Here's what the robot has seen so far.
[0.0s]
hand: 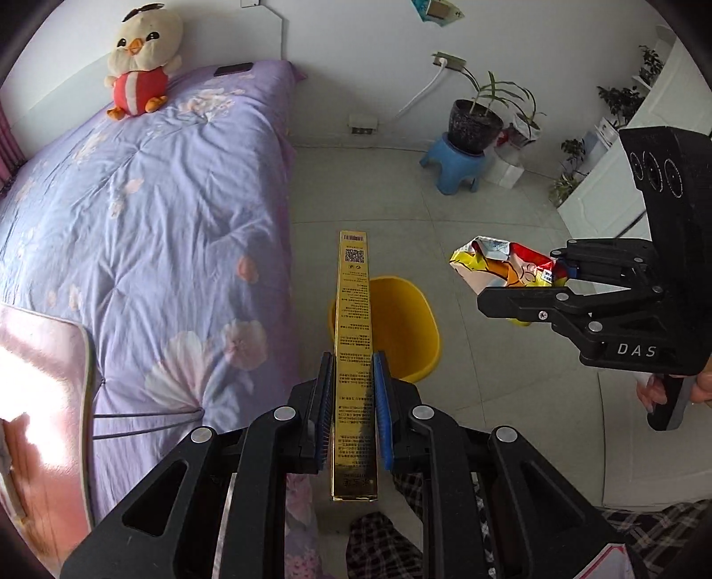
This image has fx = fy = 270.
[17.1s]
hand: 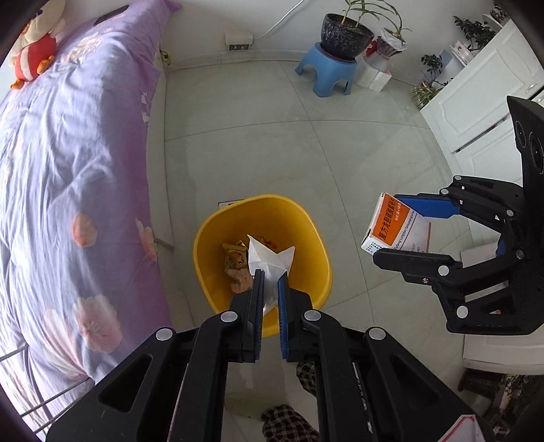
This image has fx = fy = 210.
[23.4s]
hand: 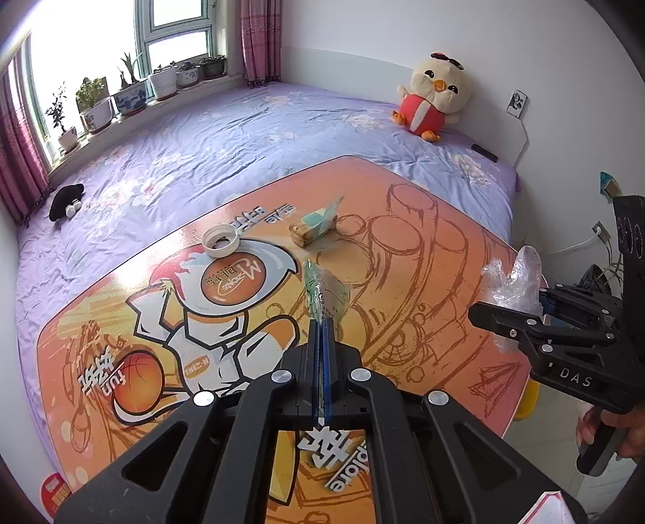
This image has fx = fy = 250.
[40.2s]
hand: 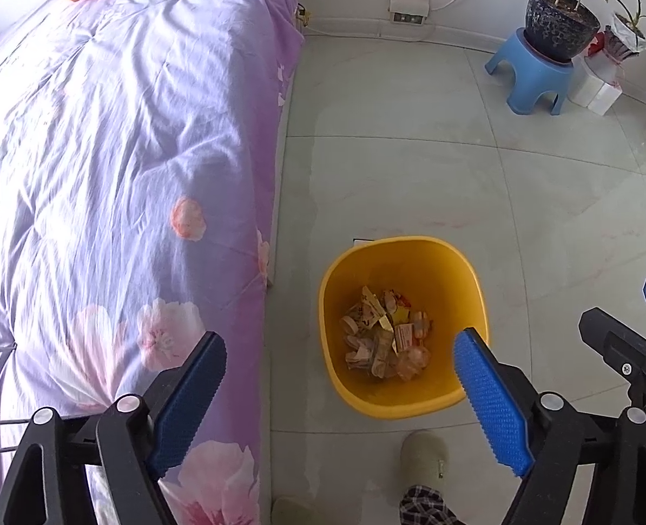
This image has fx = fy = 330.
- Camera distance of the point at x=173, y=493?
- The depth is 244 millimeters.
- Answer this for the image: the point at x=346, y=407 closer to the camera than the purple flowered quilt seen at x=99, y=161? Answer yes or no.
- No.
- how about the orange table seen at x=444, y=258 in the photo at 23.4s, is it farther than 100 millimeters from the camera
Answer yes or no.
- Yes.
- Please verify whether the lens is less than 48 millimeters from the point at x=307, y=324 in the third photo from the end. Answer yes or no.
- No.
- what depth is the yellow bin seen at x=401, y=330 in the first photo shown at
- 694 millimeters from the camera.
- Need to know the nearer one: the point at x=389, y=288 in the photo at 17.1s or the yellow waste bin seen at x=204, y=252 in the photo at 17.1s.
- That's the yellow waste bin seen at x=204, y=252 in the photo at 17.1s.
